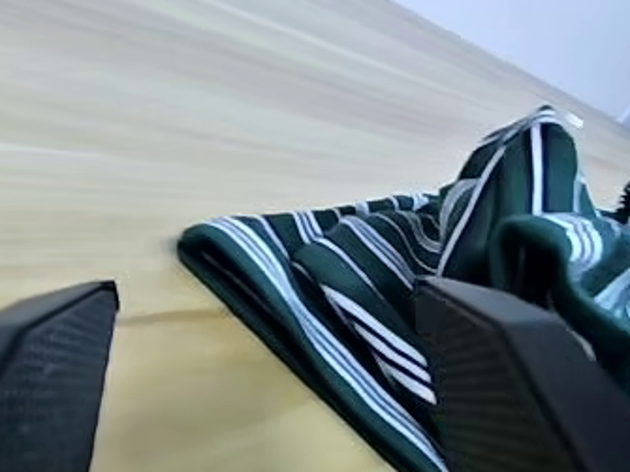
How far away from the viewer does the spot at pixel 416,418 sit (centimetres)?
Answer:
15.2
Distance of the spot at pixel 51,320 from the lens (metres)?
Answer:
0.071
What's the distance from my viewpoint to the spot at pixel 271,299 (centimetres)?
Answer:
16.0
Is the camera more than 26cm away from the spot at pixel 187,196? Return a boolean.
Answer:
false
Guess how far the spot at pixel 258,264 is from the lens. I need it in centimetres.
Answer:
15.8
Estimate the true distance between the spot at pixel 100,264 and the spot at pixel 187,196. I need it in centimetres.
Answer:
5.4
